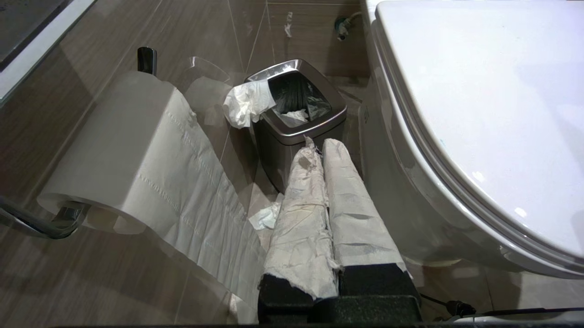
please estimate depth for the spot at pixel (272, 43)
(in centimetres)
The camera is 102.1 centimetres from the spot at pixel (272, 43).
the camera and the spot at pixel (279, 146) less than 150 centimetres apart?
yes
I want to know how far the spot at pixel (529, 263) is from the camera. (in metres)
The depth is 0.339 metres.
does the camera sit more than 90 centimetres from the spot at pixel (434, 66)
no
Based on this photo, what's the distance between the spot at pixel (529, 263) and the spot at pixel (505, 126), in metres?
My estimate is 0.171 metres.
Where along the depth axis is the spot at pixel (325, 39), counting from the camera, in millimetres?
Close to 1005 millimetres.
